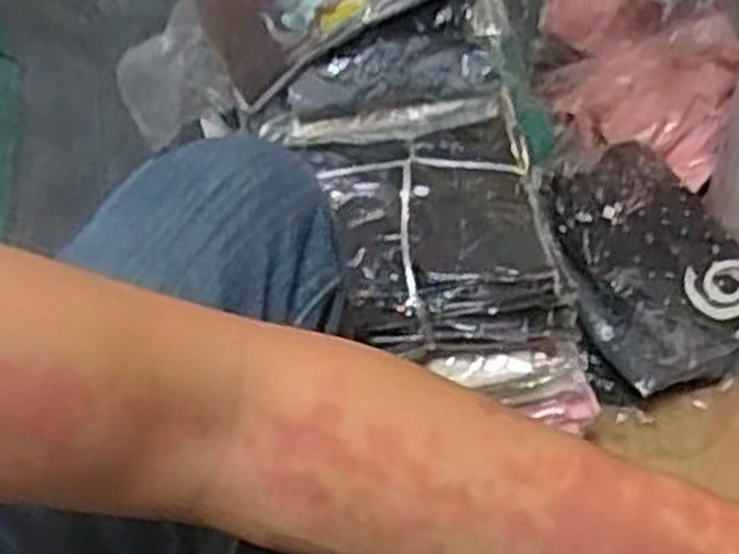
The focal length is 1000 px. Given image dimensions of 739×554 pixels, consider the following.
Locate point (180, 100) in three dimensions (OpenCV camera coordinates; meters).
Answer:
(-0.179, -0.165, 1.007)

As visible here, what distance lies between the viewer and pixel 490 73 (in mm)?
952

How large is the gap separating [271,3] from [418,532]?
2.178ft

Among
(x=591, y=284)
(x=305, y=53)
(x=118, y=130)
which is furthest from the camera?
(x=118, y=130)

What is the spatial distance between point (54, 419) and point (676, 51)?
3.346 feet

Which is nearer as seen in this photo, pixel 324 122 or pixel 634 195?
pixel 324 122

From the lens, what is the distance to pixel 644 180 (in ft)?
3.578

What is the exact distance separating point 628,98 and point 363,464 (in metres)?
0.925

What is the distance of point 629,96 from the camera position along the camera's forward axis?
1183 millimetres

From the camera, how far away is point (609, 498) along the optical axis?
1.214 feet

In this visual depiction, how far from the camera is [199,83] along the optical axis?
0.982m

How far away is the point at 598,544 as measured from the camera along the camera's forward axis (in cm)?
37.1

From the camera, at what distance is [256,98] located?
36.67 inches

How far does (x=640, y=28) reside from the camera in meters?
1.220

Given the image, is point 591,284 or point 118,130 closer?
point 591,284

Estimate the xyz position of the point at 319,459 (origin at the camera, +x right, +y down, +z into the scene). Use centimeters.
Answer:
(-1.8, 6.7, 36.1)

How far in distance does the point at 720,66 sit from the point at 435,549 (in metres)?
0.949

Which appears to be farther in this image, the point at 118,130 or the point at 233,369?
the point at 118,130

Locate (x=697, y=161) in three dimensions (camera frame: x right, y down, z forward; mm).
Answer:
(399, -137, 1207)

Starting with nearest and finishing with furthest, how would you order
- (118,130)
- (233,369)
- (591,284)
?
(233,369)
(591,284)
(118,130)

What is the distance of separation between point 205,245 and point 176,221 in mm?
20

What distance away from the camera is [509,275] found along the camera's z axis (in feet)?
2.510

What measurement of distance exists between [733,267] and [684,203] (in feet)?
0.301
